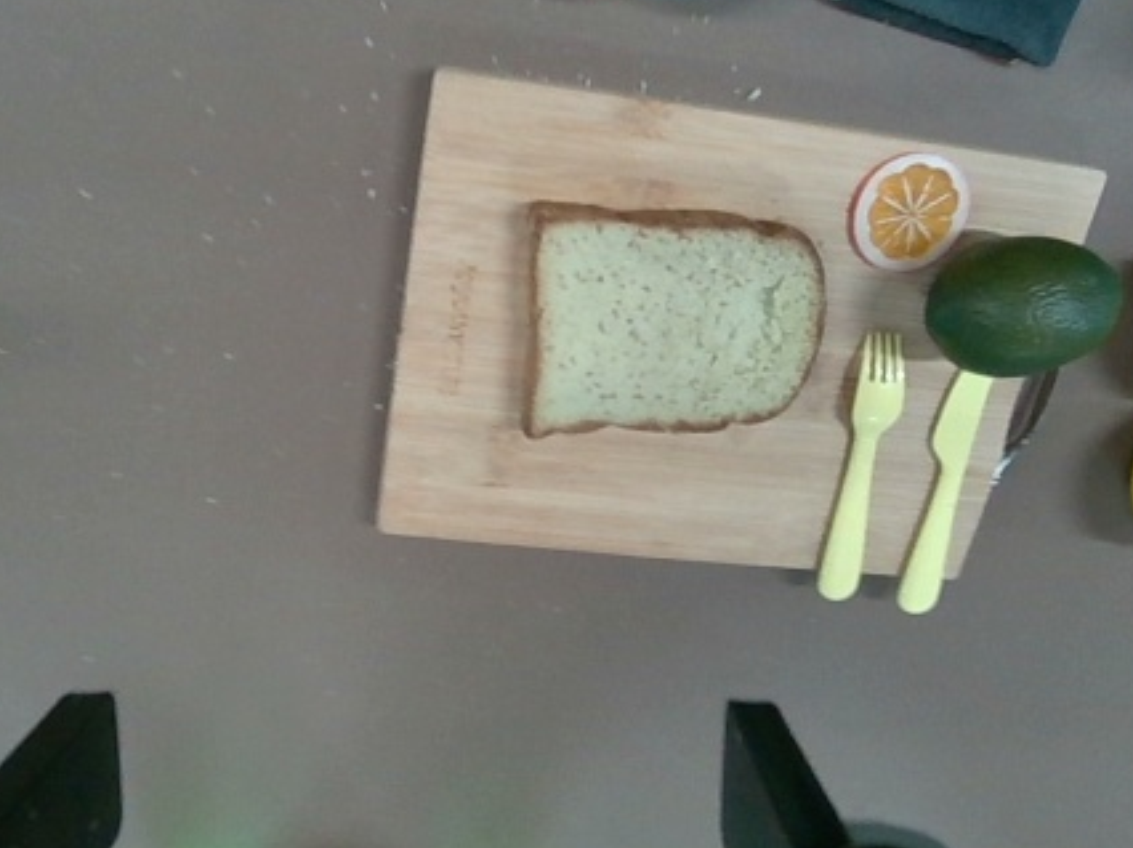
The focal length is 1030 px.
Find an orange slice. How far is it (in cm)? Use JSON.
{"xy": [913, 198], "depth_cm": 48.6}
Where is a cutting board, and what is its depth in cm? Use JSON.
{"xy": [743, 493], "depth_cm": 54.7}
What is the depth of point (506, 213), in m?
0.48
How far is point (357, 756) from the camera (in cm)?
61.2
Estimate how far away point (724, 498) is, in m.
0.55
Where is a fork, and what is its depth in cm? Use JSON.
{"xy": [879, 400], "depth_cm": 51.9}
